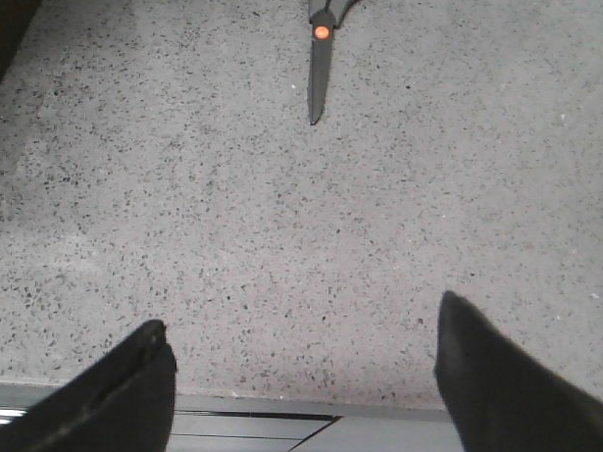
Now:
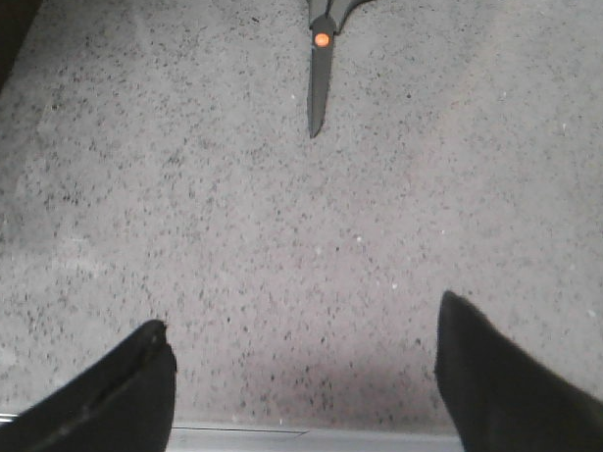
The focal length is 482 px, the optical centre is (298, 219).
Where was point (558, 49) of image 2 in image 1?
[554, 45]
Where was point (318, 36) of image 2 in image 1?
[317, 29]
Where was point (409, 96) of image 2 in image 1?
[408, 87]
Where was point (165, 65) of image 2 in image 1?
[166, 55]
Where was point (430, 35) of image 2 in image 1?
[429, 30]
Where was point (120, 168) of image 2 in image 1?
[120, 151]
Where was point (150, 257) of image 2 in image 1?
[150, 237]
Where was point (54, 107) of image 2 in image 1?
[55, 93]
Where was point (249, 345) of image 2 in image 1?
[249, 323]
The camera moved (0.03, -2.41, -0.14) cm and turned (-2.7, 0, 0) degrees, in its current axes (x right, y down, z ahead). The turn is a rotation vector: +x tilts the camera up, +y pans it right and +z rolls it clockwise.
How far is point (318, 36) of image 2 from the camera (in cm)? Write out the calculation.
Same point in image 1: (317, 29)
Lens distortion: small
Corrected for the turn = (317, 29) rotated by (2.7, 0, 0) degrees = (317, 2)
Shift in y = 2 - 36 = -34 px
Pixels from centre = 2 - 219 = -217 px
Depth = (focal length * move down - pixels from centre * move ahead) / shift = (482 * (-2.41) - (-217) * (-0.14)) / (-34) = (-1161.62 - 30.38) / (-34) = -1192 / (-34) = 35.1 cm
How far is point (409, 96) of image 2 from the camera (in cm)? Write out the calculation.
Same point in image 1: (408, 87)
Lens distortion: small
Corrected for the turn = (408, 87) rotated by (2.7, 0, 0) degrees = (410, 62)
Shift in y = 62 - 96 = -34 px
Pixels from centre = 62 - 219 = -157 px
Depth = (focal length * move down - pixels from centre * move ahead) / shift = (482 * (-2.41) - (-157) * (-0.14)) / (-34) = (-1161.62 - 21.98) / (-34) = -1183.6 / (-34) = 34.8 cm
